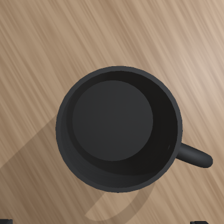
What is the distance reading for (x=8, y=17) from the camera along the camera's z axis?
0.797 feet

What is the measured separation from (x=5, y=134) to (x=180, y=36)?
179 millimetres

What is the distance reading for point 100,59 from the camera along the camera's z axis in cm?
24.8

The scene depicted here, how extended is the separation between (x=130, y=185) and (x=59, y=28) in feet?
0.495

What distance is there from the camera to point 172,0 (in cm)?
24.9

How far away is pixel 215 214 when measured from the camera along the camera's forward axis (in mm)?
259

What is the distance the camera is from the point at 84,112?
245 mm

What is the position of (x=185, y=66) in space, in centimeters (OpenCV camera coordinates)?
(6.6, -4.1, 25.2)

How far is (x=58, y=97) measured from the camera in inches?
9.75

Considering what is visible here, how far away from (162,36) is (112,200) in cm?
15.5

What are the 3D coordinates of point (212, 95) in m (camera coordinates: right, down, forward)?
(0.091, -0.015, 0.254)

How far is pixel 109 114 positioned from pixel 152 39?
7.7 cm

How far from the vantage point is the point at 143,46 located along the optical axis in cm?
25.0

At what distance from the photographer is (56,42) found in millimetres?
246
